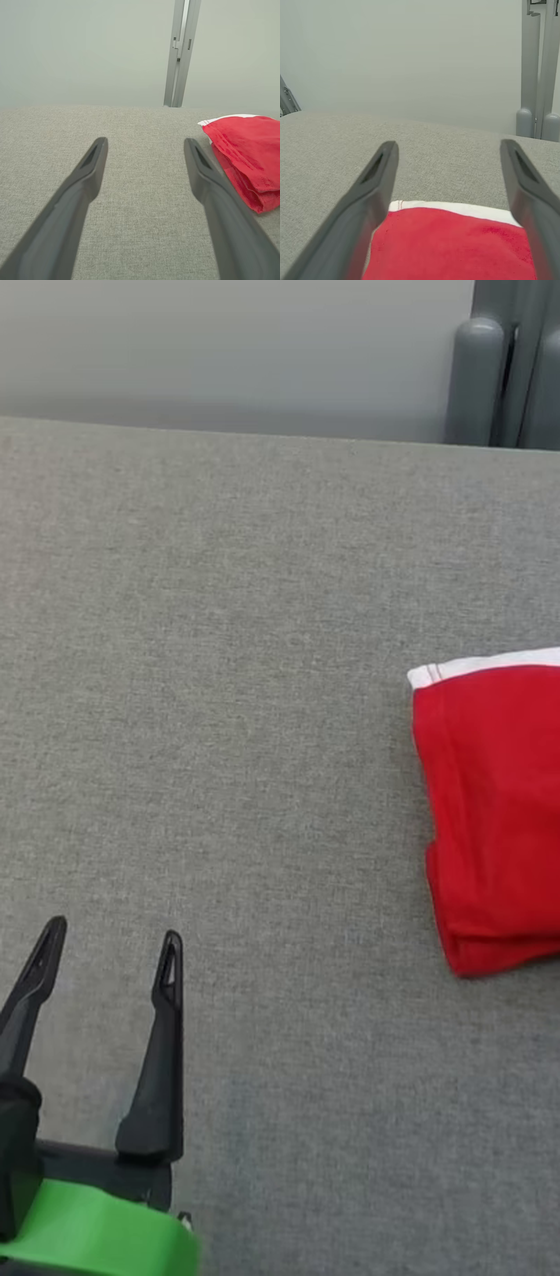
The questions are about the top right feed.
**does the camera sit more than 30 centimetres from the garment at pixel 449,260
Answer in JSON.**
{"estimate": false}

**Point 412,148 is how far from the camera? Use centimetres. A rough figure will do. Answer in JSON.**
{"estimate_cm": 41}

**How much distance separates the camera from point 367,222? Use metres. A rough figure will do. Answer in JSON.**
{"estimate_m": 0.08}

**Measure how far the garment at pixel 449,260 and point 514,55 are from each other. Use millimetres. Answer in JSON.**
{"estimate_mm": 521}

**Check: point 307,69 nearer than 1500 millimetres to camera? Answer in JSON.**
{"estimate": true}

